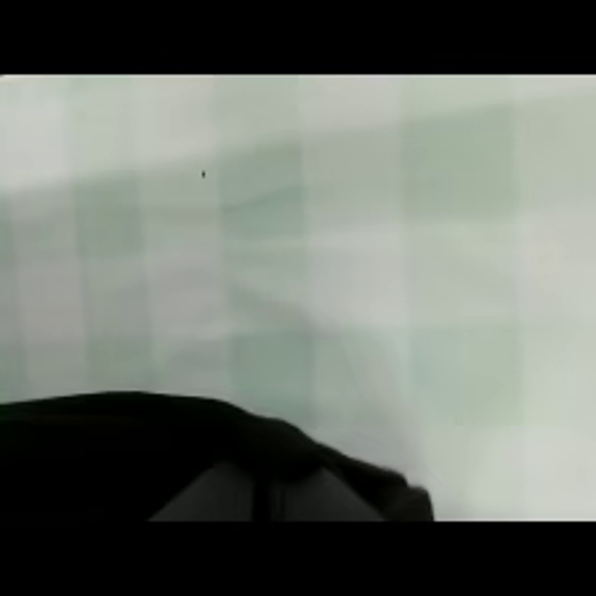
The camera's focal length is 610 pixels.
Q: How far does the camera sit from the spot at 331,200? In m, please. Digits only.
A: 0.248
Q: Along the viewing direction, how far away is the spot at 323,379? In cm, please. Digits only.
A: 25.6
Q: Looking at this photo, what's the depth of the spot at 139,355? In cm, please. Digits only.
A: 29.1
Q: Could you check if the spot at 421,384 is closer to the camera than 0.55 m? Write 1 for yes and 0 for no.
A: 1
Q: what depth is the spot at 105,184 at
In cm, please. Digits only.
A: 28.7
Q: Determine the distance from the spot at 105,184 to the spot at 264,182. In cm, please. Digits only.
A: 8.1
